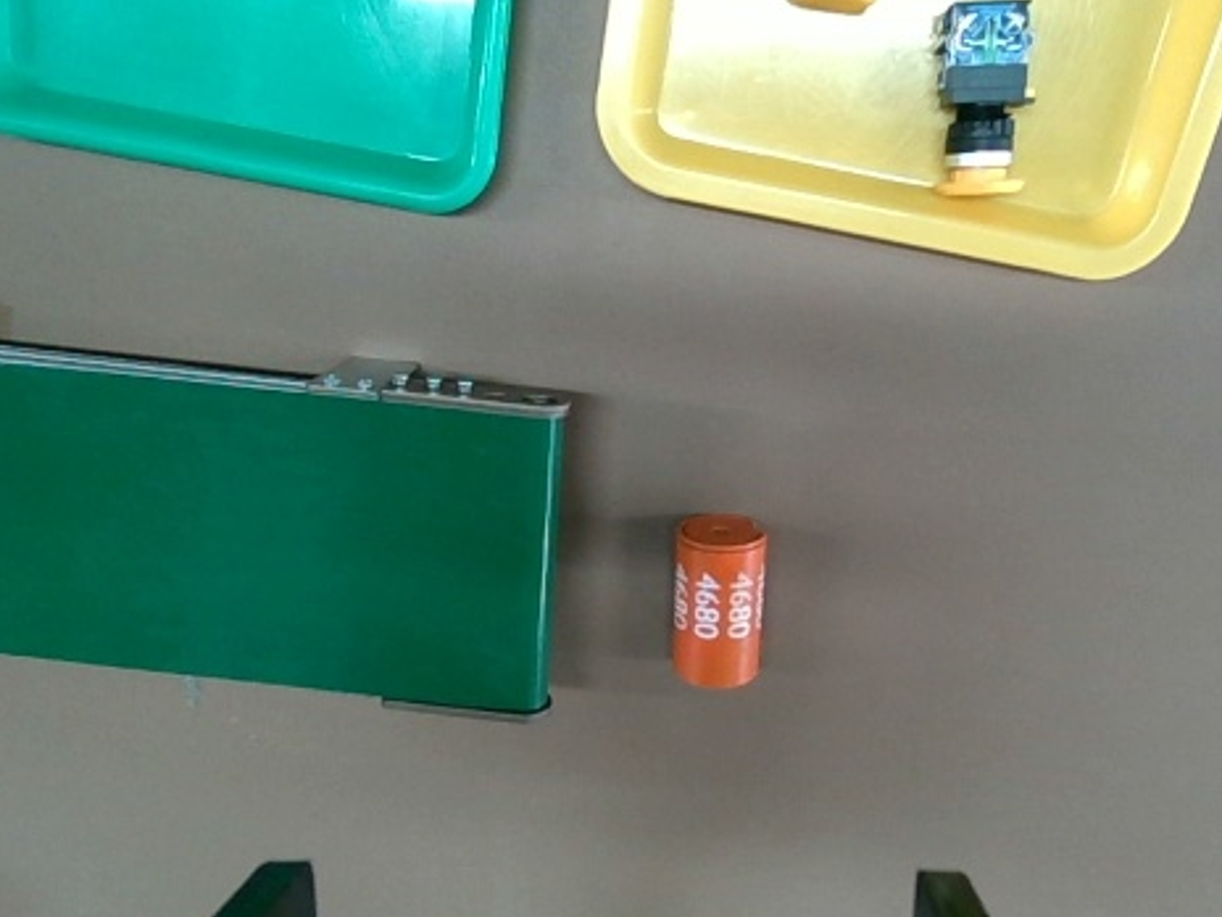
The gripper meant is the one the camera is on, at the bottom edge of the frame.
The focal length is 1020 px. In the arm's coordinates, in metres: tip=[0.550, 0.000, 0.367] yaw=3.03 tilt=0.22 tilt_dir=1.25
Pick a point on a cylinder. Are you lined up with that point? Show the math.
Cylinder: pixel (717, 552)
Where the gripper would land: (694, 406)
Error right in the picture ~ 0.012 m
Error up in the picture ~ -0.065 m
Picture right, in the arm's axes = (cos(yaw), sin(yaw)) = (cos(3.03), sin(3.03)) = (-0.994, 0.111)
Picture up, in the arm's axes = (-sin(yaw), cos(yaw)) = (-0.111, -0.994)
Move = error right * picture right + error up * picture up = 0.012 * (-0.994, 0.111) + (-0.065) * (-0.111, -0.994) = (-0.005, 0.066) m
Target = tip + move = (0.550, 0.000) + (-0.005, 0.066) = (0.545, 0.066) m
Length of the move = sqrt((-0.005)**2 + 0.066**2) = 0.066 m
Lined up (within 0.02 m)? 0.066 >= 0.02, so no
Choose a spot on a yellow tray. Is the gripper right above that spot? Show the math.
Yellow tray: pixel (757, 104)
Where the gripper would land: (694, 406)
Error right in the picture ~ 0.030 m
Error up in the picture ~ 0.141 m
Picture right, in the arm's axes = (cos(yaw), sin(yaw)) = (cos(3.03), sin(3.03)) = (-0.994, 0.111)
Picture up, in the arm's axes = (-sin(yaw), cos(yaw)) = (-0.111, -0.994)
Move = error right * picture right + error up * picture up = 0.030 * (-0.994, 0.111) + 0.141 * (-0.111, -0.994) = (-0.045, -0.137) m
Target = tip + move = (0.550, 0.000) + (-0.045, -0.137) = (0.505, -0.137) m
Length of the move = sqrt((-0.045)**2 + (-0.137)**2) = 0.144 m
Lined up (within 0.02 m)? 0.144 >= 0.02, so no
